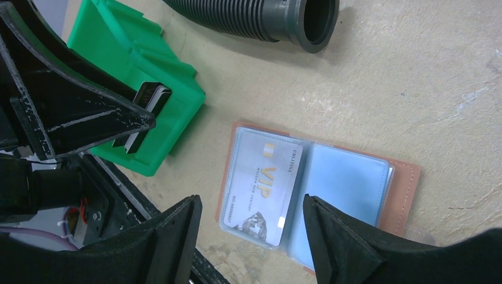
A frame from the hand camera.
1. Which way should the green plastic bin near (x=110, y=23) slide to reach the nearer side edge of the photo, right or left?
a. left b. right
a. left
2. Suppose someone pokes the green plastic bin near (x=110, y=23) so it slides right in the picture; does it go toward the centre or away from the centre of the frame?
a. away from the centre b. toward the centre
b. toward the centre
